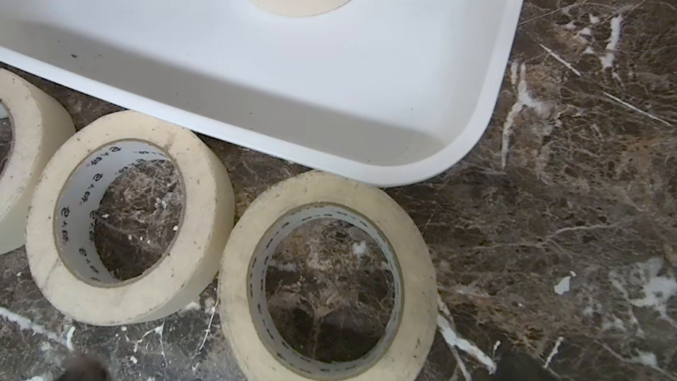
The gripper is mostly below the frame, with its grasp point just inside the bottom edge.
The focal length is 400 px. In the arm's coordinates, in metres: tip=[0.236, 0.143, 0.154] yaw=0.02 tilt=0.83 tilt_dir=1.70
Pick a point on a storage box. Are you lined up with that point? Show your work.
Storage box: pixel (228, 70)
Going straight down, the gripper lands at: (336, 338)
Gap right in the picture ≈ -0.074 m
Gap up in the picture ≈ 0.165 m
Picture right, in the arm's axes = (cos(yaw), sin(yaw)) = (cos(0.02), sin(0.02)) = (1.000, 0.020)
Picture up, in the arm's axes = (-sin(yaw), cos(yaw)) = (-0.020, 1.000)
Move = gap right × picture right + gap up × picture up = -0.074 × (1.000, 0.020) + 0.165 × (-0.020, 1.000) = (-0.077, 0.164) m
Goal = tip + move = (0.236, 0.143) + (-0.077, 0.164) = (0.159, 0.307) m
Length of the move = √((-0.077)² + 0.164²) = 0.181 m
Lined up (within 0.02 m)? 0.181 ≥ 0.02, so no
